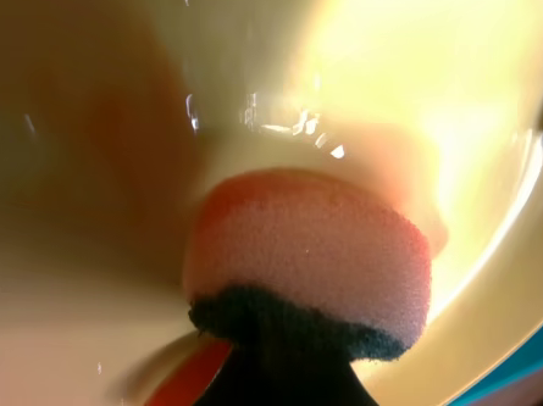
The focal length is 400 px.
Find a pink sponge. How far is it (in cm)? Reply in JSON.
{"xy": [300, 237], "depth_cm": 6.6}
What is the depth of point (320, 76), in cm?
6.4
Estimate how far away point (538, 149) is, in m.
0.089
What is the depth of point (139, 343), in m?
0.084
